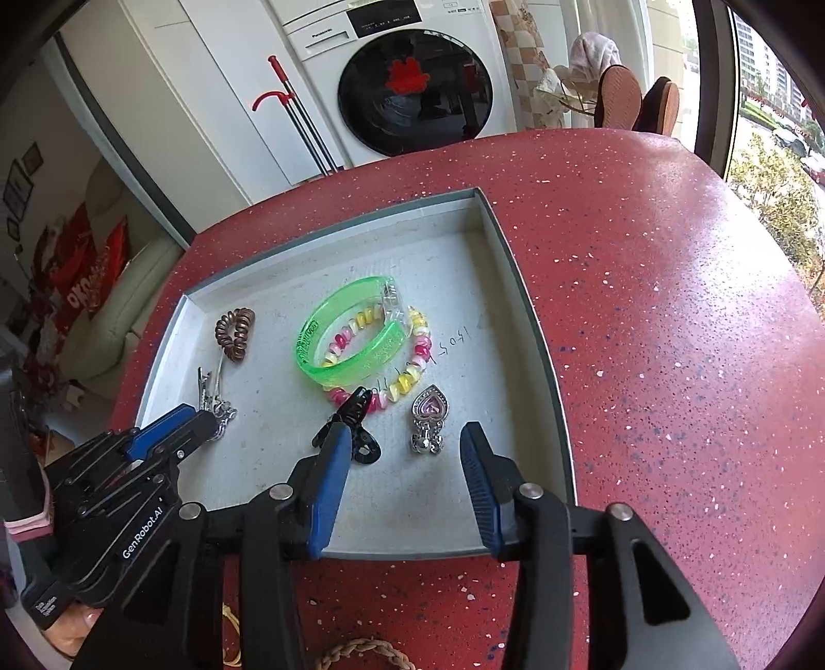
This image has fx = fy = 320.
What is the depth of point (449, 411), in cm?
15.5
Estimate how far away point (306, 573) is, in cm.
13.3
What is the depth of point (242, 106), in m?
0.750
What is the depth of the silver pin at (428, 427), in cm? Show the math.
Actual size ≈ 3.3 cm
Edges: (427, 452), (431, 385)
Size in the image = √((431 − 427)² + (452 − 385)²) = 67 px
Distance from the camera = focal length × actual size / size in the image = 320 × 3.3 / 67 = 15.8 cm
